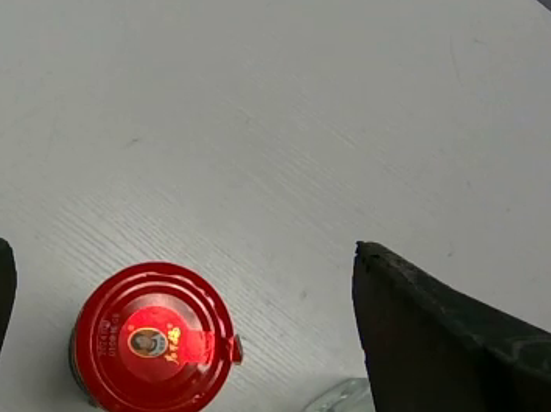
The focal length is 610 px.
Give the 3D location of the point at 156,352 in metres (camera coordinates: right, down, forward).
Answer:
(-0.048, 0.059, 0.244)

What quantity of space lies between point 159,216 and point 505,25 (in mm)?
350

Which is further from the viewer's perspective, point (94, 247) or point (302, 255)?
point (302, 255)

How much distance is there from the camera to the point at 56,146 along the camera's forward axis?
0.386 m

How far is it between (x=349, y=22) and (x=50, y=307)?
0.313 metres

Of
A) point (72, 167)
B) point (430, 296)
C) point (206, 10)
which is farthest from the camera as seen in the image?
point (206, 10)

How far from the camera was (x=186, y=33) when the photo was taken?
17.28 inches

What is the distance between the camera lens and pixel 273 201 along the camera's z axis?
42.8 centimetres

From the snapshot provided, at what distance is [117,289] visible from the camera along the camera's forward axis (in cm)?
24.6

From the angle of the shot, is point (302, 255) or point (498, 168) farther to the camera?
point (498, 168)

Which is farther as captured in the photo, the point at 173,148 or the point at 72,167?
the point at 173,148

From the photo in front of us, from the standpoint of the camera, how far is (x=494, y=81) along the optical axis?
523mm

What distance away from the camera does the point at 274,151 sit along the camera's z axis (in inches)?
17.25

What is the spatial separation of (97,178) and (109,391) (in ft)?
0.609

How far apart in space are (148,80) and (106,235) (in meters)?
0.115

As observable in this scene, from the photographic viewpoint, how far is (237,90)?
1.446 ft

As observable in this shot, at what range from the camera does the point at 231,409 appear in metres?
0.382

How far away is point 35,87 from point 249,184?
0.523 feet

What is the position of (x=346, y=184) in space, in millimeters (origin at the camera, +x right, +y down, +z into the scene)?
(50, -16, 451)

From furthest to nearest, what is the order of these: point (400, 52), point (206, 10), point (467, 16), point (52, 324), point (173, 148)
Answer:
point (467, 16) > point (400, 52) > point (206, 10) > point (173, 148) > point (52, 324)

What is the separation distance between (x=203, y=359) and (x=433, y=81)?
0.337 m

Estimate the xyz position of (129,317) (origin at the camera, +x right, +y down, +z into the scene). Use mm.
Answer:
(-59, 45, 244)

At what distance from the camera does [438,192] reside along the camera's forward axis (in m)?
0.477
